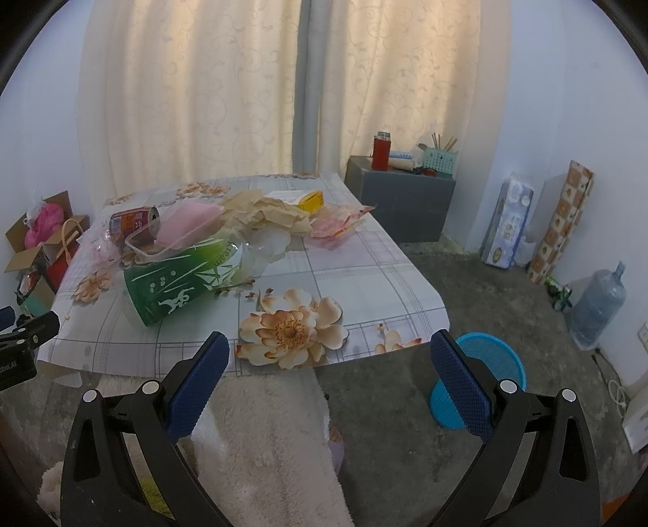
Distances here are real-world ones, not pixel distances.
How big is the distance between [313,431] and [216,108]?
1.31 m

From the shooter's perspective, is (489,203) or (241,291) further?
(489,203)

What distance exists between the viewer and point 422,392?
76.7cm

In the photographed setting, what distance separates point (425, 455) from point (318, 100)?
1.53m

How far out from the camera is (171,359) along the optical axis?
195mm

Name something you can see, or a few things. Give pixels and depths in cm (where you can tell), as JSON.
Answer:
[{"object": "white fleece", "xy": [263, 446], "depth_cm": 15.4}, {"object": "yellow box", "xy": [310, 200], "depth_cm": 39.0}, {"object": "blue basket", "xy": [499, 359]}, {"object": "grey cabinet", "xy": [401, 203], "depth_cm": 127.1}, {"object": "water bottle", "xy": [600, 308]}, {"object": "green cup", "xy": [182, 280], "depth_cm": 21.6}]

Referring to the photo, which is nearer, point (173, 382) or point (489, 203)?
point (173, 382)

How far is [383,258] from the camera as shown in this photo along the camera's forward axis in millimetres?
347

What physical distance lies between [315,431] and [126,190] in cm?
145.9

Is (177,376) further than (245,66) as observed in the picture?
No

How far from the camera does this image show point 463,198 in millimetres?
1274

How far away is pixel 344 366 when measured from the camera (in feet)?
2.82

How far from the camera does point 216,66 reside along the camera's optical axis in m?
0.82

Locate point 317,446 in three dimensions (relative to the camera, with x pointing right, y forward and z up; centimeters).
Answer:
(-0.9, 17.0, -15.1)

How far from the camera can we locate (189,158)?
1045 millimetres

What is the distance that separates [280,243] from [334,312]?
113 mm

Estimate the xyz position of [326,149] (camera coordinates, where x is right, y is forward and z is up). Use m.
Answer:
(-0.008, 1.204, 0.614)

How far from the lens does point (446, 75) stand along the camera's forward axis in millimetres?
1075
